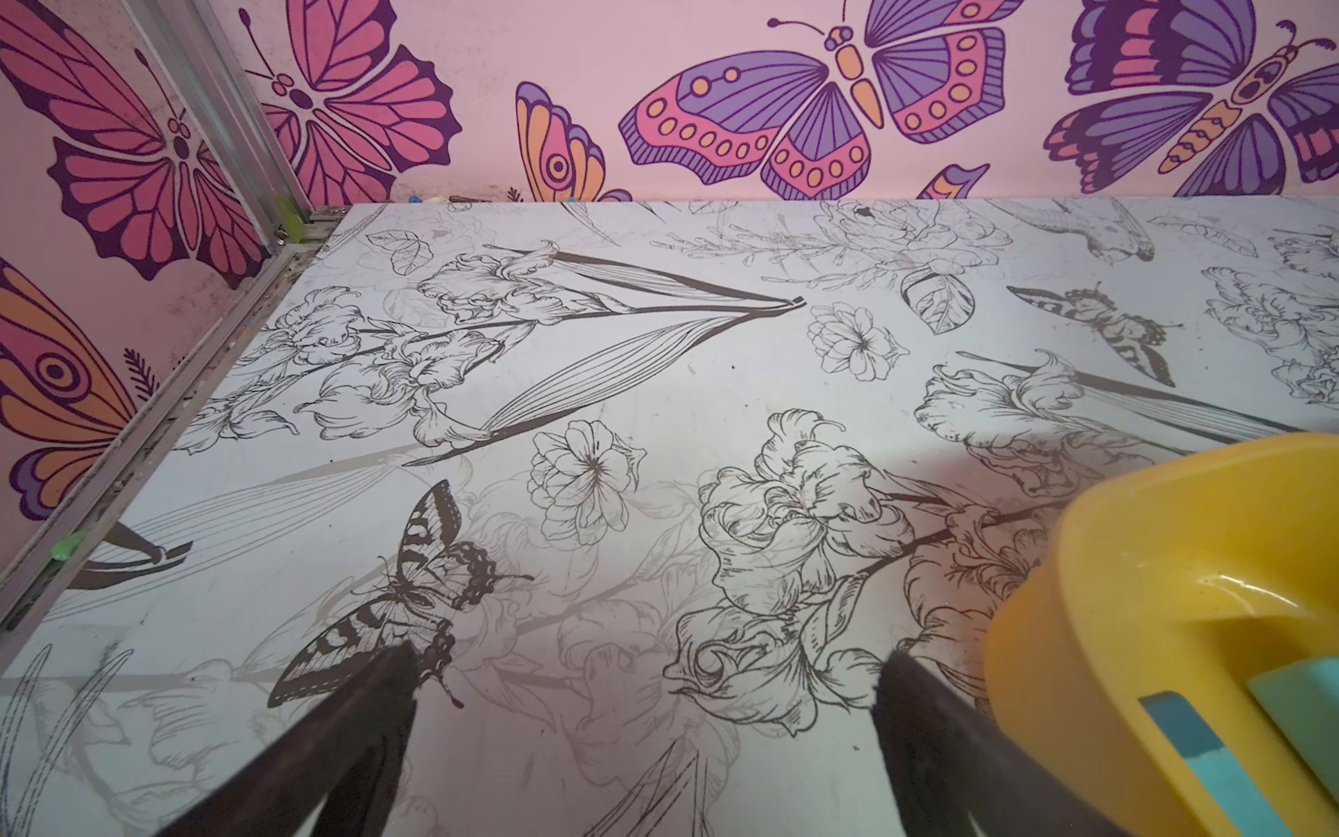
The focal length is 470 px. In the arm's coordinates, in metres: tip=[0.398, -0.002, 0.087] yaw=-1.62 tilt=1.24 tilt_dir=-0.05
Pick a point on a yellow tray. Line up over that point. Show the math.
Yellow tray: at (1183, 594)
Going straight down, the gripper lands at: (656, 761)
Error right in the image ≈ 0.205 m
Error up in the image ≈ 0.049 m
Image right, in the arm's axes = (cos(yaw), sin(yaw)) = (cos(-1.62), sin(-1.62)) = (-0.049, -0.999)
Image up, in the arm's axes = (-sin(yaw), cos(yaw)) = (0.999, -0.049)
Move = error right × image right + error up × image up = 0.205 × (-0.049, -0.999) + 0.049 × (0.999, -0.049) = (0.039, -0.207) m
New position = tip + move = (0.398, -0.002) + (0.039, -0.207) = (0.437, -0.209) m
Length of the move = √(0.039² + (-0.207)²) = 0.211 m
Lined up to begin with (within 0.02 m)? 0.211 ≥ 0.02, so no
